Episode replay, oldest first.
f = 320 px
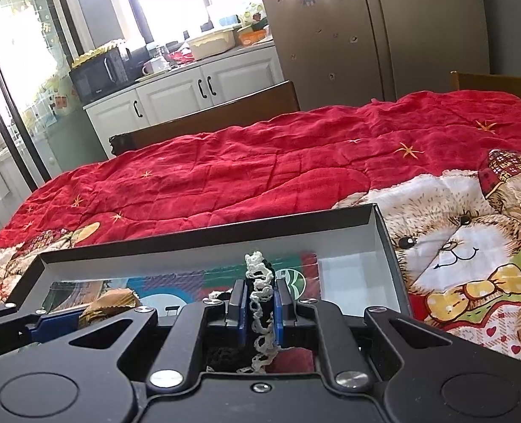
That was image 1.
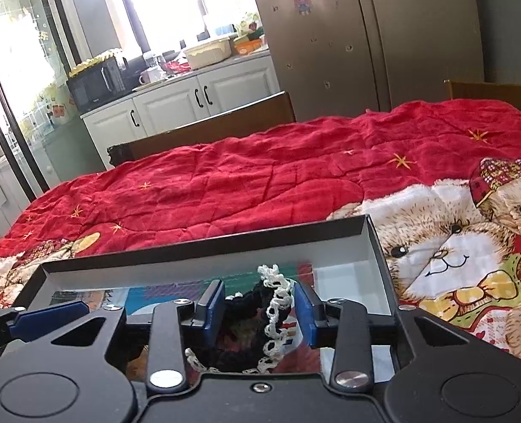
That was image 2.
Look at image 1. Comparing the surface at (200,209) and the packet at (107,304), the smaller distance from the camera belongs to the packet at (107,304).
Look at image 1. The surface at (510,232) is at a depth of 18.0 centimeters.
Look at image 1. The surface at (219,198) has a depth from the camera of 33.1 centimeters.
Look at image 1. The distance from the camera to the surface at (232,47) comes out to 166.0 centimeters.
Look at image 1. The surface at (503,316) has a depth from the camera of 13.2 centimeters.
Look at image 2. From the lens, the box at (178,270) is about 24.5 centimeters away.
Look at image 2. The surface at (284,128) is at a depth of 46.9 centimeters.
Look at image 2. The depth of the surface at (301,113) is 127.7 centimeters.
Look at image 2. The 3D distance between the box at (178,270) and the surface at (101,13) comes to 238.2 centimeters.
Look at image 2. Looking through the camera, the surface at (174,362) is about 6.1 centimeters away.
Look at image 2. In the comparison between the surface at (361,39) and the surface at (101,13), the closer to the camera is the surface at (361,39).
